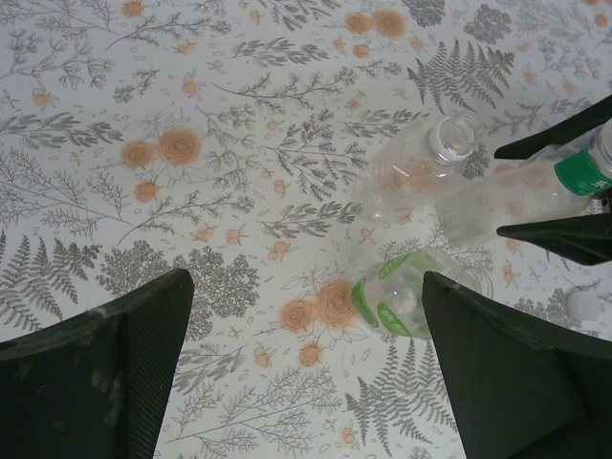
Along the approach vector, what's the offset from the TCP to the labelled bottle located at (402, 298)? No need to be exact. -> 6 cm
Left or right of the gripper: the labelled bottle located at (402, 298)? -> right
